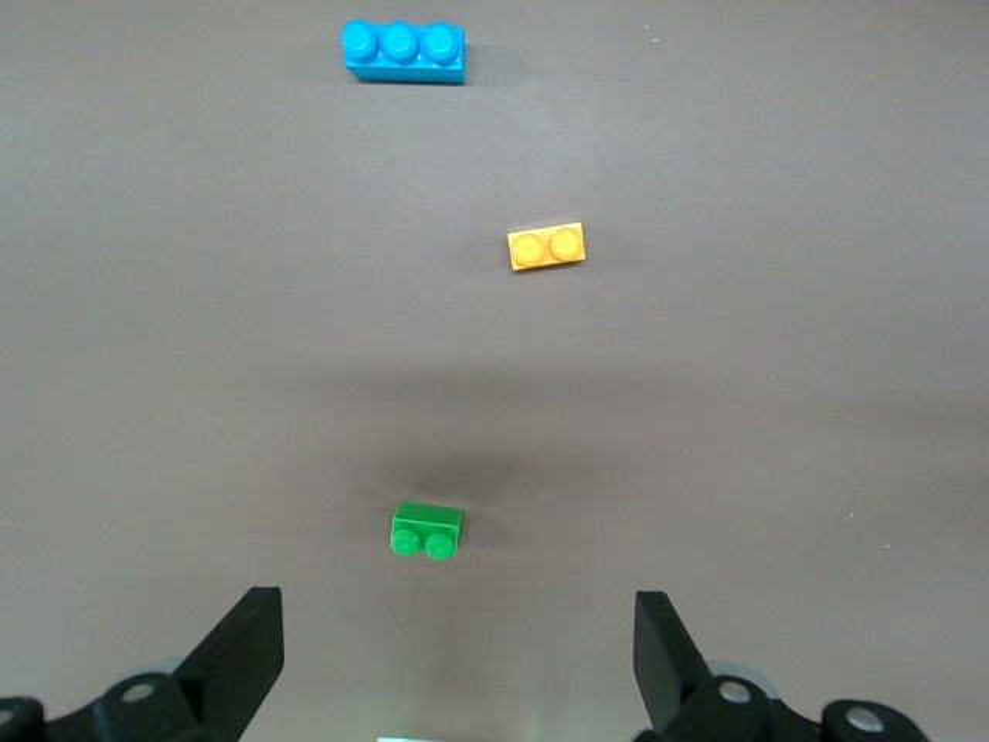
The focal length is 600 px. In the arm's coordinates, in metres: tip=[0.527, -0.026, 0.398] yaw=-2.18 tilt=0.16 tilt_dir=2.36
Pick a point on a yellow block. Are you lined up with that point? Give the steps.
Yellow block: pixel (547, 246)
Going straight down, the gripper lands at: (499, 341)
Offset right in the image ≈ 0.043 m
Offset up in the image ≈ 0.083 m
Image right, in the arm's axes = (cos(yaw), sin(yaw)) = (cos(-2.18), sin(-2.18)) = (-0.572, -0.820)
Image up, in the arm's axes = (-sin(yaw), cos(yaw)) = (0.820, -0.572)
Move = offset right × image right + offset up × image up = 0.043 × (-0.572, -0.820) + 0.083 × (0.820, -0.572) = (0.043, -0.083) m
New position = tip + move = (0.527, -0.026) + (0.043, -0.083) = (0.570, -0.109) m
Distance to move = √(0.043² + (-0.083)²) = 0.093 m
Lined up (within 0.02 m)? 0.093 ≥ 0.02, so no
